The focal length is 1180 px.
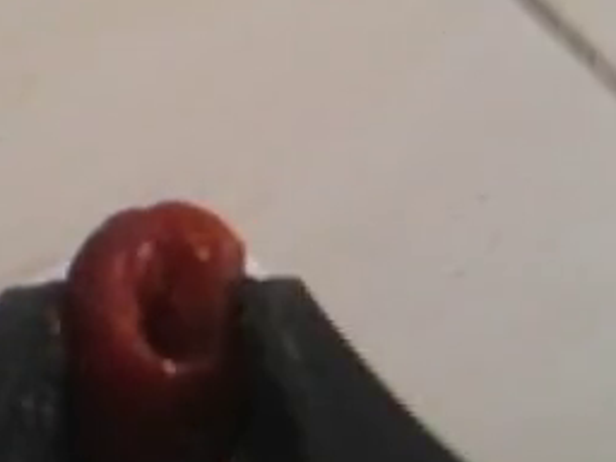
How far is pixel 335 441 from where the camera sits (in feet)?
0.291

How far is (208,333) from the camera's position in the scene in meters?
0.115

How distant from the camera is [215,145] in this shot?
0.311m

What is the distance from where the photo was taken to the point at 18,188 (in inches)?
11.70

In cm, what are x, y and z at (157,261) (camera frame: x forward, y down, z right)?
(11.8, 0.3, -1.5)

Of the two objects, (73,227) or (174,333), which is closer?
(174,333)

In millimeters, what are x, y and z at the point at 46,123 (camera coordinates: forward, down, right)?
(304, -27, -68)

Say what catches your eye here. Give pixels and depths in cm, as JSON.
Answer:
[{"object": "thin grey metal skewer", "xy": [523, 1], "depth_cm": 34.0}]

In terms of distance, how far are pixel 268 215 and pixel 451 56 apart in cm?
7.0

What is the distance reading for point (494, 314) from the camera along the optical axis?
313 millimetres

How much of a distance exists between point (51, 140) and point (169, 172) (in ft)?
0.104

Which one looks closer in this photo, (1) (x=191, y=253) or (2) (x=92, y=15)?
(1) (x=191, y=253)

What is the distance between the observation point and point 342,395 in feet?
0.312

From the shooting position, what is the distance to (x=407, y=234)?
1.031 feet

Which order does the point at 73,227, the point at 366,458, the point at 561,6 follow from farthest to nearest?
1. the point at 561,6
2. the point at 73,227
3. the point at 366,458

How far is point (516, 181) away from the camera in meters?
0.324

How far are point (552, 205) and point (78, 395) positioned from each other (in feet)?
0.748

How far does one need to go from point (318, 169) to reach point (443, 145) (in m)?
0.035
